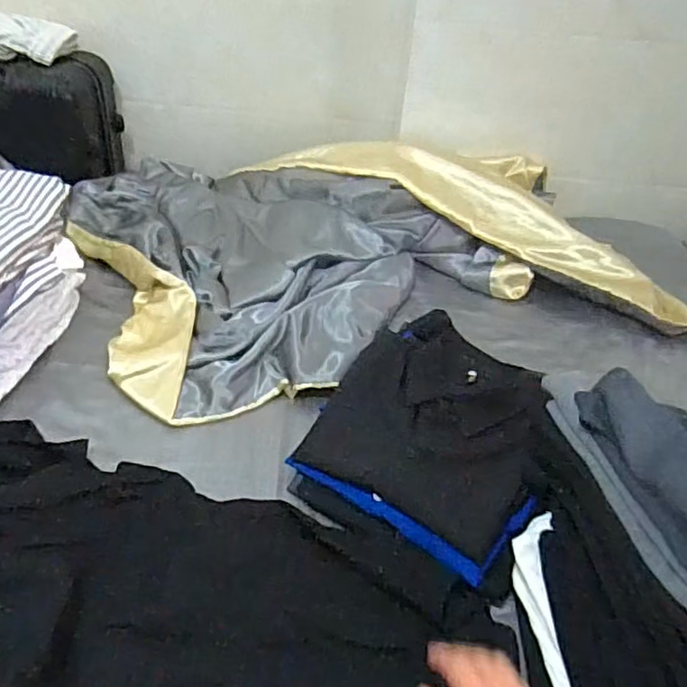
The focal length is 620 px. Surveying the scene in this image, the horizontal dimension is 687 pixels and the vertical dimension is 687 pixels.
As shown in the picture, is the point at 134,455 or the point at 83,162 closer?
the point at 134,455

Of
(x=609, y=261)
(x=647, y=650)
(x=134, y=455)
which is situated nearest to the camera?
(x=647, y=650)

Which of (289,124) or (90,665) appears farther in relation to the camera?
(289,124)

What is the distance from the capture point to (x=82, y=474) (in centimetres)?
72.6

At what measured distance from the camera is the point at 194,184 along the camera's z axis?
51.14 inches

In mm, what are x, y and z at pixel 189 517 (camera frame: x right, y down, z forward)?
(-172, 192, 710)

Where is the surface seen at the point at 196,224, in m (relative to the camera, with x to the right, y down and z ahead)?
(-0.288, -0.237, 1.205)

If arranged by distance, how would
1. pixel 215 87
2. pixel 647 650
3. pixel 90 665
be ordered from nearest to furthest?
pixel 647 650
pixel 90 665
pixel 215 87

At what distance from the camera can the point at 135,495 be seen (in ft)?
2.359

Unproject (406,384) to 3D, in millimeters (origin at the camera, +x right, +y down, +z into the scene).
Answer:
(83, 53, 824)

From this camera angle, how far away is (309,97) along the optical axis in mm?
1610

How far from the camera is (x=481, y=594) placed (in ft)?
2.131

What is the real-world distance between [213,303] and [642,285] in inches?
29.76

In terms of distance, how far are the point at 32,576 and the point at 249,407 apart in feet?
1.107

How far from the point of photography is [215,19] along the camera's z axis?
1531 mm

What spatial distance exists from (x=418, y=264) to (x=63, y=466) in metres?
0.712

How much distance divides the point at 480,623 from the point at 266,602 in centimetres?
21.4

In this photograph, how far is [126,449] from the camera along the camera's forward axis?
0.781m

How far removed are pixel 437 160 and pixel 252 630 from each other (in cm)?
90.4

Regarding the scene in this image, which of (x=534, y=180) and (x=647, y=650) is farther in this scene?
(x=534, y=180)

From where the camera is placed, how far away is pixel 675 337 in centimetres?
107.7

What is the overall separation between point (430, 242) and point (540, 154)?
17.76 inches

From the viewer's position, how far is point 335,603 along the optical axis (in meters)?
0.645
